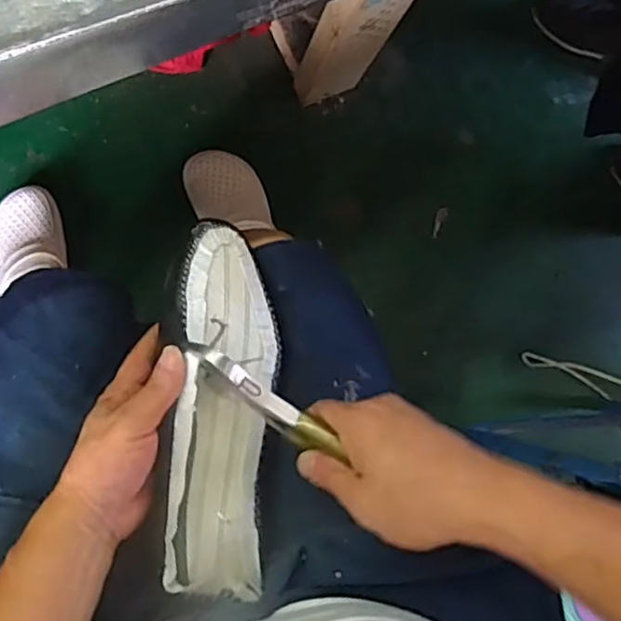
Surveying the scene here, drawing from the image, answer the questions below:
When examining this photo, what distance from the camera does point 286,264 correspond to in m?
0.525

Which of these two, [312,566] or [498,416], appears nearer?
[312,566]

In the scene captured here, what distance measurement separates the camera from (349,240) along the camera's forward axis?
3.409ft

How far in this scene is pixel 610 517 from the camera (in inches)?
14.84

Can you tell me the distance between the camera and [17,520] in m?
0.423

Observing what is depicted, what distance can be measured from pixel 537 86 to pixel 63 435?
3.376 ft

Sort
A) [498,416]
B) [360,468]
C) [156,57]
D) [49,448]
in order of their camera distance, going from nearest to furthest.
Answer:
[156,57], [360,468], [49,448], [498,416]

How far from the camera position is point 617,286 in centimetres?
117.4

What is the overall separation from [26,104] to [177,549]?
0.977 ft

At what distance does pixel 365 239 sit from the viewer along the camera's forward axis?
105.3 centimetres

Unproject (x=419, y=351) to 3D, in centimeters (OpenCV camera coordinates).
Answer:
(16.1, 5.6, 106.4)

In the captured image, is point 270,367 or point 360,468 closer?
point 360,468

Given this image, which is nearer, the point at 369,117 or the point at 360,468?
the point at 360,468

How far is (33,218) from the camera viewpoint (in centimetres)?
90.5

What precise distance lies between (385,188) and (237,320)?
64.5 centimetres

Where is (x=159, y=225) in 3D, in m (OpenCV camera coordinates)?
(-0.246, -0.141, 1.029)

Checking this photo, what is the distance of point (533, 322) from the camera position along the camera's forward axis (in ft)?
3.750

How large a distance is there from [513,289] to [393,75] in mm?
404

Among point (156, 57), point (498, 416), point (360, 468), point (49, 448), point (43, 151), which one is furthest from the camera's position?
point (498, 416)

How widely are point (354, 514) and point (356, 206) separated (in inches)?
28.89

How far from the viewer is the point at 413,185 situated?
1092 mm

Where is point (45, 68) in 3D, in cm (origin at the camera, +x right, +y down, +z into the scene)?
(-14.8, -13.5, 32.9)

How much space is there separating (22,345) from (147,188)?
598 mm
